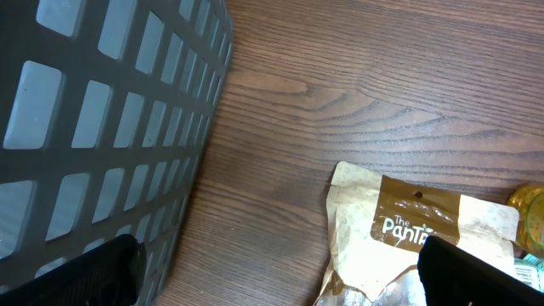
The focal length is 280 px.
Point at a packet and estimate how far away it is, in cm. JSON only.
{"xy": [386, 212], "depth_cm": 24.1}
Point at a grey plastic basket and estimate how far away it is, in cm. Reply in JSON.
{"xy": [116, 64], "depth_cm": 12.4}
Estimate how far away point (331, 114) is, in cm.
27.5
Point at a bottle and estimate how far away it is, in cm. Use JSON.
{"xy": [525, 200], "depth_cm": 23.0}
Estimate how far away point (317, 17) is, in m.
0.277
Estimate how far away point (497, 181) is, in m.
0.252
